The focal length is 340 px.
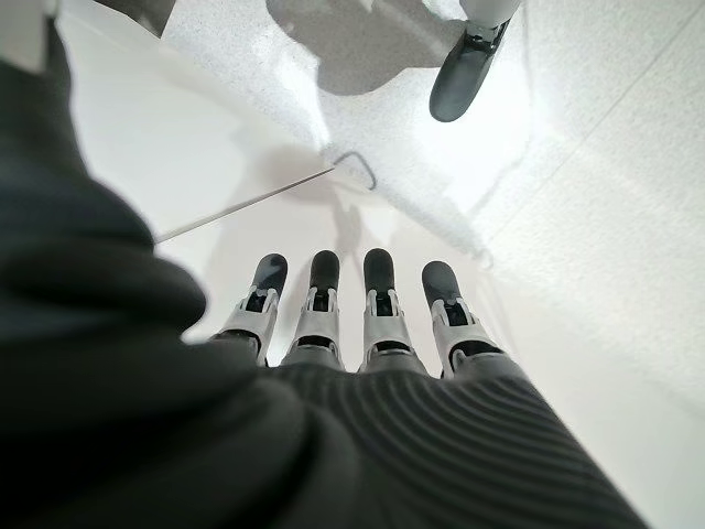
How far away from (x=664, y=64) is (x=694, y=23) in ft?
0.19

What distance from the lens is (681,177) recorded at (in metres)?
0.52

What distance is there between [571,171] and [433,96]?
9.42 inches

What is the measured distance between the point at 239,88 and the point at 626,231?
2.170 feet

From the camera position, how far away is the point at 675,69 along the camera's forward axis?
0.49 meters

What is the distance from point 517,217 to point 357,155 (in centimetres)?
27.8

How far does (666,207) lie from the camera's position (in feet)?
1.72

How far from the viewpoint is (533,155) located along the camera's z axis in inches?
21.48

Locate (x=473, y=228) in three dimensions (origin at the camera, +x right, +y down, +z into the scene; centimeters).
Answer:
(24.2, -2.3, 58.2)

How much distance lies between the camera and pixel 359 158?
59.4 cm

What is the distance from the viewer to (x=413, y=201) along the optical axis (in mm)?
592

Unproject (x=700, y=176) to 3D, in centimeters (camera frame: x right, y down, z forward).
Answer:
(53.6, -9.4, 51.0)

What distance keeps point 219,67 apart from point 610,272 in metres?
0.72

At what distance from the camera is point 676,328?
545mm

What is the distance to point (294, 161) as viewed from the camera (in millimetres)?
402

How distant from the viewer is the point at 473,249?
588 mm

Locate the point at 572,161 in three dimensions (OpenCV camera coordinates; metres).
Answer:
(0.370, -0.123, 0.538)

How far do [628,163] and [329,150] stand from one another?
0.45 metres
